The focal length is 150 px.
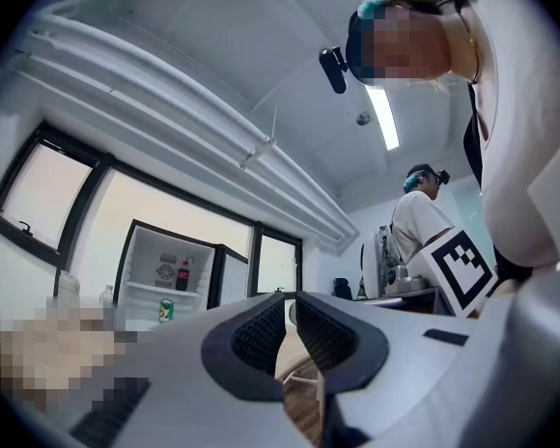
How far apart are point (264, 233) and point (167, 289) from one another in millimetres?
1364

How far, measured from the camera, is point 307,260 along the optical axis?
7.428 ft

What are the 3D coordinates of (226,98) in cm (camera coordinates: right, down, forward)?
(-68.9, -156.7, 140.9)

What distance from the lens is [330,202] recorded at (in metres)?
1.75

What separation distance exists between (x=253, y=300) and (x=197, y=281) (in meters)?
0.82

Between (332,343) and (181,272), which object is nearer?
(332,343)

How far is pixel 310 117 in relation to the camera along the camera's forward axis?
1893 mm

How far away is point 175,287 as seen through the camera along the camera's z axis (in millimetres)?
663

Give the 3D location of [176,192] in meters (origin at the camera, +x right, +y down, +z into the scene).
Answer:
(-0.998, -0.291, 1.219)

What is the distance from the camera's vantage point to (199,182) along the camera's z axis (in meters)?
1.13

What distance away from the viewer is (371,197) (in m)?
2.76

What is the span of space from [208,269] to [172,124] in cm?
112.9

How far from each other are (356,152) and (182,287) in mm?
3147

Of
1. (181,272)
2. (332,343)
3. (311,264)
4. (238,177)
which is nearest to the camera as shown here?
(332,343)

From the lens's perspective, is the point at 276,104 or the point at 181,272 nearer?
the point at 181,272

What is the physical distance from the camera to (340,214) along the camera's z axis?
2.05 m

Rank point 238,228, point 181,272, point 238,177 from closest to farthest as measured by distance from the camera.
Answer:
1. point 181,272
2. point 238,177
3. point 238,228

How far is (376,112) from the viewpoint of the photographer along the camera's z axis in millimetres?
1308

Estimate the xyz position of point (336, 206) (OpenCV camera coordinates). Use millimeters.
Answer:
(758, -237, 1863)

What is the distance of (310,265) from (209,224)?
1.56 metres

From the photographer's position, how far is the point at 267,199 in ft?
5.61

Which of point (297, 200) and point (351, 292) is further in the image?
point (351, 292)

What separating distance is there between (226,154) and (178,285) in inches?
40.28
